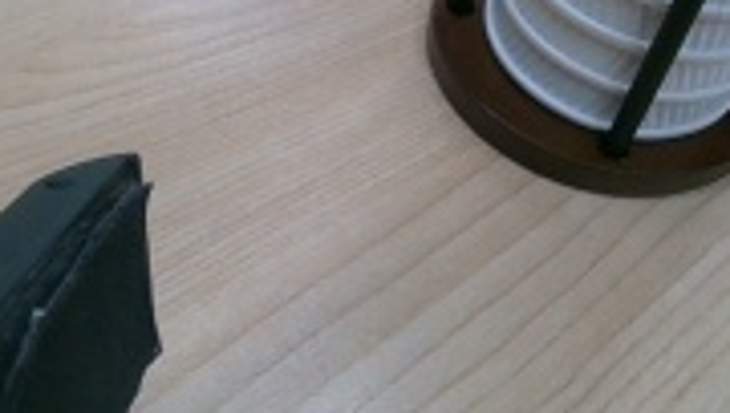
viewer distance to the surface at (285, 196) (centimeters)	22.8
the surface at (107, 115) distance from viewpoint (centimeters)	23.7
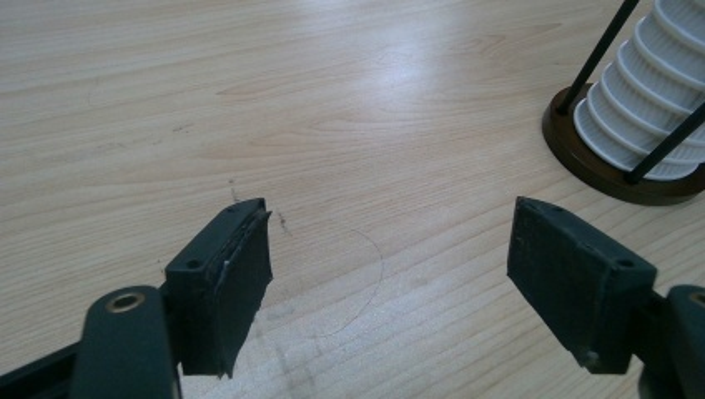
viewer distance to the surface at (662, 223) (centimeters)	21.5
the surface at (185, 348) distance from viewpoint (centimeters)	6.9
